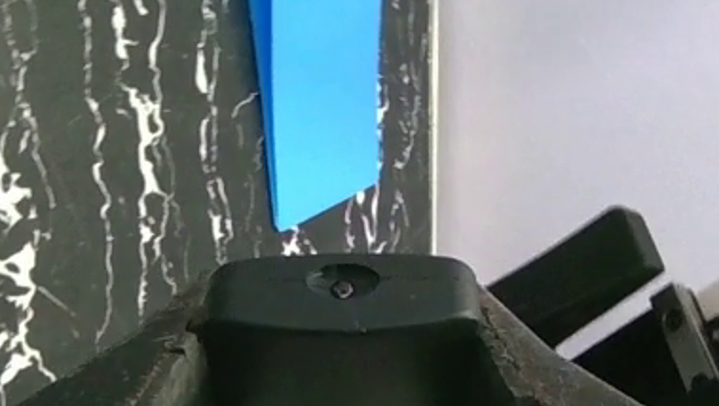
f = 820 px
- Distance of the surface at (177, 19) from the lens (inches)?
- roughly 19.7in
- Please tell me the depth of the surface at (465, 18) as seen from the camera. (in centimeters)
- roughly 87.8cm
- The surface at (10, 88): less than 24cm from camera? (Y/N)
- N
